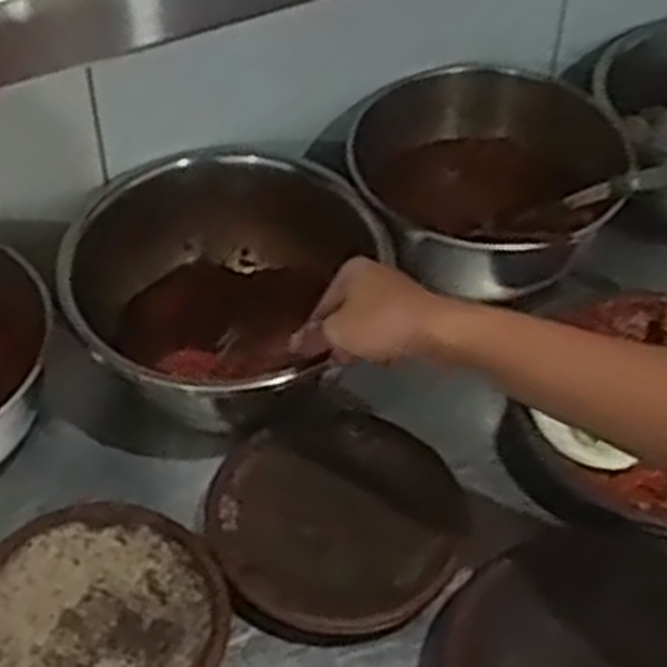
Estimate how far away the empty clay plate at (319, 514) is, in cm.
75.8
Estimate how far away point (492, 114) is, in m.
0.84
